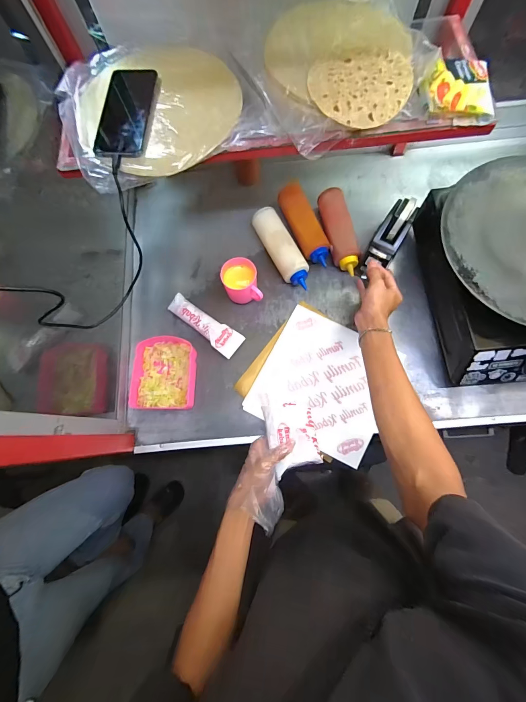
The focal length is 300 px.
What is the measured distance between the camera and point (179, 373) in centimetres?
63.6

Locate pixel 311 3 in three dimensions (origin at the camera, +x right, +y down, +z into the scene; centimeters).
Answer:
(7.9, -55.8, 48.5)

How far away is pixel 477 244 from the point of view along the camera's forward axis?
525 millimetres

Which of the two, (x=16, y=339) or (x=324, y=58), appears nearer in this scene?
(x=324, y=58)

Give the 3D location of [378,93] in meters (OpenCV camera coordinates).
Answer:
(0.166, -0.369, 0.432)

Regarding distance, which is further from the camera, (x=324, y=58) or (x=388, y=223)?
(x=388, y=223)

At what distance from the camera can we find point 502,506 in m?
1.421

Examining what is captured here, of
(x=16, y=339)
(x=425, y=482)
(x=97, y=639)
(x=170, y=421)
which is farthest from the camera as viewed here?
(x=97, y=639)

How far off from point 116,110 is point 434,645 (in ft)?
2.976

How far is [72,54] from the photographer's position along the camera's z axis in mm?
524

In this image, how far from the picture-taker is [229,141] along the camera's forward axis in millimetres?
458

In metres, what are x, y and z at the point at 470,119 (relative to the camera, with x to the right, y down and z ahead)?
(0.306, -0.340, 0.444)

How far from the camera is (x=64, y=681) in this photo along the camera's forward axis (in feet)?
3.137

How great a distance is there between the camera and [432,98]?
43.2cm

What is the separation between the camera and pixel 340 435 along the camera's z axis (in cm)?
59.6

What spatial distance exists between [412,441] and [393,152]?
0.730 m

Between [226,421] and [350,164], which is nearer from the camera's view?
[226,421]

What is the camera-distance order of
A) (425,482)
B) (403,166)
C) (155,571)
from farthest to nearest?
(155,571)
(403,166)
(425,482)

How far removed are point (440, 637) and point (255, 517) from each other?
0.926ft

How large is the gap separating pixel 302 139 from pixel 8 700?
1.016 metres

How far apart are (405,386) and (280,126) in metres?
0.426

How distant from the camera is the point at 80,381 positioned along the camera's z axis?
646 mm

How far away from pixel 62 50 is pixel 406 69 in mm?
561
